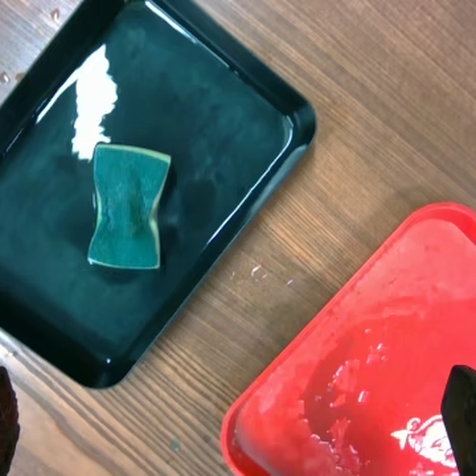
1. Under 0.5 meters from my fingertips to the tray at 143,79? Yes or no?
Yes.
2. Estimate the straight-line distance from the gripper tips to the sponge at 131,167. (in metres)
0.245 meters.
